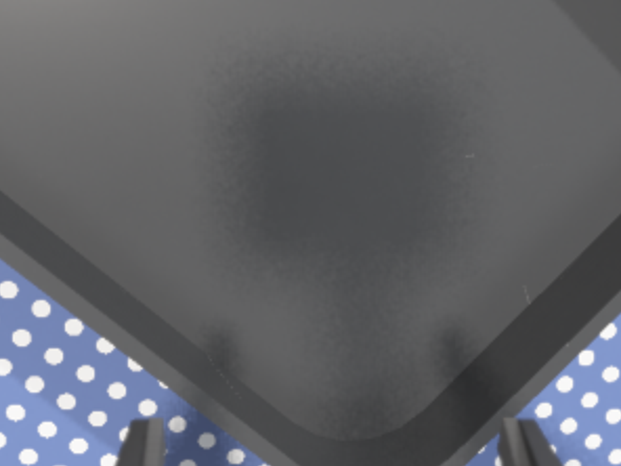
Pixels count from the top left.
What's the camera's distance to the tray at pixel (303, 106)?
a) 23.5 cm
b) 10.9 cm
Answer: a)
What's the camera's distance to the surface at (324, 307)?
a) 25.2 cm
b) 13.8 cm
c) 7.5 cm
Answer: a)
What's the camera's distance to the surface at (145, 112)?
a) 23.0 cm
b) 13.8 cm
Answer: a)
